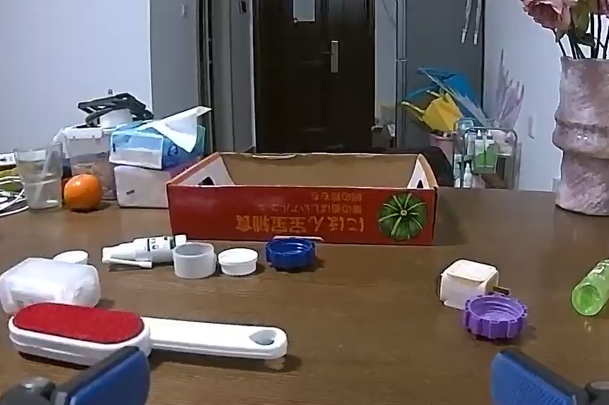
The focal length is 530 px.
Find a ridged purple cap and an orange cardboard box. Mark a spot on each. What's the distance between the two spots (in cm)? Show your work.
Ridged purple cap: at (487, 315), depth ≈ 40.5 cm
Orange cardboard box: at (228, 197), depth ≈ 61.9 cm
Offset across the image ≈ 26.6 cm
Depth offset = 61.9 - 40.5 = 21.4 cm
Straight-line distance = √(offset across the image² + depth offset²) = √(26.6² + 21.4²) = 34.1 cm
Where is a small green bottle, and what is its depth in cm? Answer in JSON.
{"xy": [597, 286], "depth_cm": 43.4}
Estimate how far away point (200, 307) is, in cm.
47.1
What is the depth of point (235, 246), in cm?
62.1
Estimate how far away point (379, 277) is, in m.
0.533
